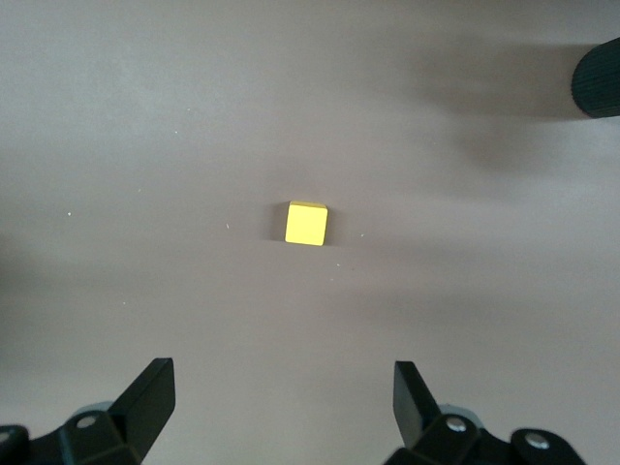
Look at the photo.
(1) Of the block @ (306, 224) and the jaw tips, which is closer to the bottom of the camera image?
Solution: the jaw tips
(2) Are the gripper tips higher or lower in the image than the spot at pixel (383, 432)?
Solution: higher
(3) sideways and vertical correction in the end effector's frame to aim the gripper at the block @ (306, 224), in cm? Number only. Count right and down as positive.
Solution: (0.6, -3.5)
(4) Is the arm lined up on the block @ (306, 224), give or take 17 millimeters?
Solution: no
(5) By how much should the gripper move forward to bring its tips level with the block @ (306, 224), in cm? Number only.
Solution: 32.9
